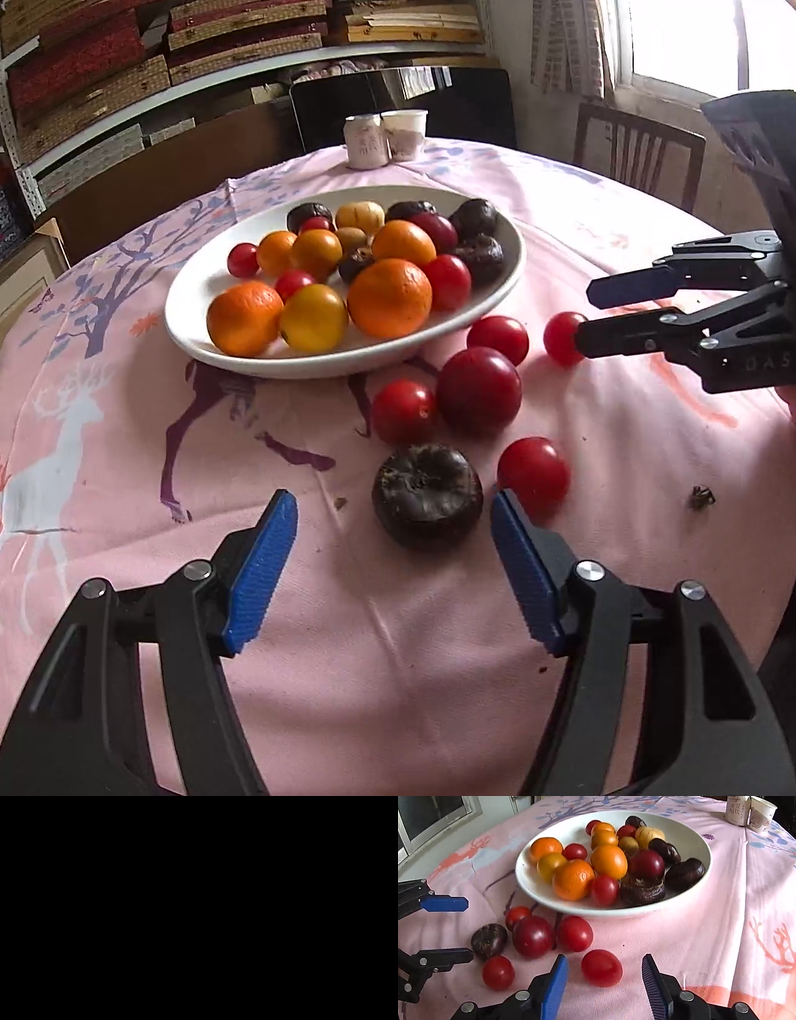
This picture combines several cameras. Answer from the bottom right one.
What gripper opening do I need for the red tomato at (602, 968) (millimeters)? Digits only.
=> 30
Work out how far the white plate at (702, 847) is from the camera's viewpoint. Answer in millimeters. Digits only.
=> 225
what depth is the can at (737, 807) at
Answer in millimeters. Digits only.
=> 341
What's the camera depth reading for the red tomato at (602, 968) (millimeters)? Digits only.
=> 131
